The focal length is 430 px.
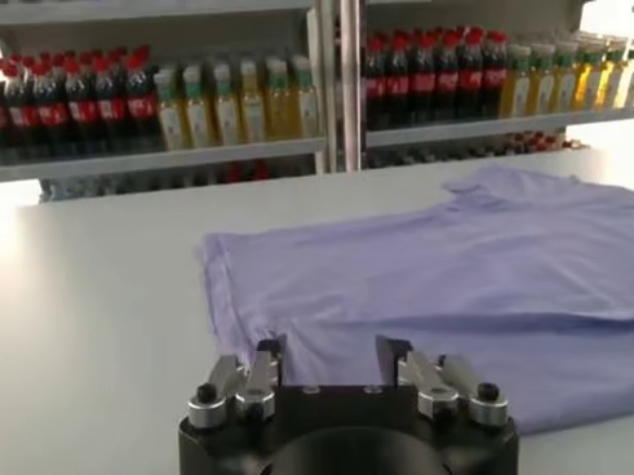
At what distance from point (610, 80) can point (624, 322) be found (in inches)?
49.21

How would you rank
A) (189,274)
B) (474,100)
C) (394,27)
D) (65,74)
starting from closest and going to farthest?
(189,274), (65,74), (474,100), (394,27)

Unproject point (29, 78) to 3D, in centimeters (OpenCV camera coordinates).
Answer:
(-71.1, -39.3, 103.2)

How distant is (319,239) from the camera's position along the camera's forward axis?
18.83 inches

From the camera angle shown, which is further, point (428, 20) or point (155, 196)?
point (428, 20)

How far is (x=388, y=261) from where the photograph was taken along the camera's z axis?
43.0cm

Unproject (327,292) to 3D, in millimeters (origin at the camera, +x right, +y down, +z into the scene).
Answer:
(9, 49, 384)

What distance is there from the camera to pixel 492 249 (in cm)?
44.1

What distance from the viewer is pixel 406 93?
3.897 feet

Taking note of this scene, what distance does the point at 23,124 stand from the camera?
3.401ft

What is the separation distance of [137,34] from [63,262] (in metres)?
1.110

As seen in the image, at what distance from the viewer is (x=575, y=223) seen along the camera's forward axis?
19.06 inches

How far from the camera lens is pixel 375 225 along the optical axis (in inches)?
19.63

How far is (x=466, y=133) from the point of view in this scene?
4.111 feet

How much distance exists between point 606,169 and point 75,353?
0.728m

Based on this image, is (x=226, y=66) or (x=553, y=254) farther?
(x=226, y=66)

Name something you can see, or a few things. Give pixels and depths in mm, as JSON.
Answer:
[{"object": "shirt", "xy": [475, 271], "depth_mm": 402}]

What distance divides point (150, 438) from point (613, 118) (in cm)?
153.9
